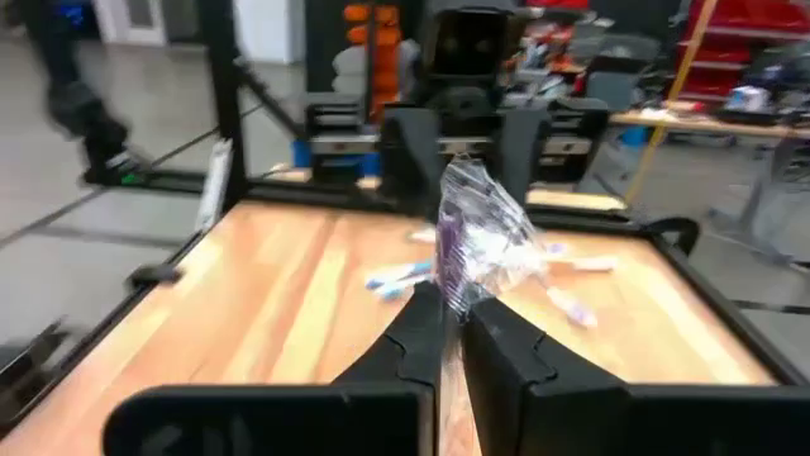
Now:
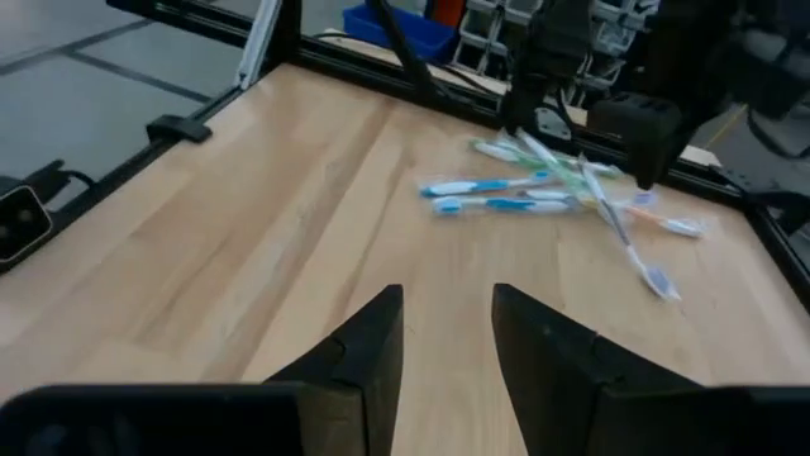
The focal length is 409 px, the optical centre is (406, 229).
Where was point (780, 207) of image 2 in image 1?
[676, 230]
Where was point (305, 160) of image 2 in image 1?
[266, 278]
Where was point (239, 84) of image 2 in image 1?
[202, 227]
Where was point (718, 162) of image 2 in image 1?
[619, 205]
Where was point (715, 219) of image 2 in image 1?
[624, 252]
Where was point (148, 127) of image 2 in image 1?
[128, 279]
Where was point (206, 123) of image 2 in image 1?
[179, 264]
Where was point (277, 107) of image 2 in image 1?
[237, 240]
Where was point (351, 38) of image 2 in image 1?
[293, 171]
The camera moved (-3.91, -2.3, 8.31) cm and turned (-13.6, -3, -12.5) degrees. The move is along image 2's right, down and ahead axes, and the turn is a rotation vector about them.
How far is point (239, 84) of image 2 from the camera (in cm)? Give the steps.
Match in image 1: (202, 227)
Lens distortion: small
Corrected for the turn = (202, 227) rotated by (13.6, 3, 12.5) degrees = (236, 87)
Shift in x = 236 - 239 = -3 px, too small to triangulate
Depth by eye ≈ 53.3 cm
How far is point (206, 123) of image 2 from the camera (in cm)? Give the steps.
Match in image 1: (179, 264)
Lens distortion: small
Corrected for the turn = (179, 264) rotated by (13.6, 3, 12.5) degrees = (210, 120)
Shift in x = 210 - 206 = 4 px, too small to triangulate
Depth by eye ≈ 45.9 cm
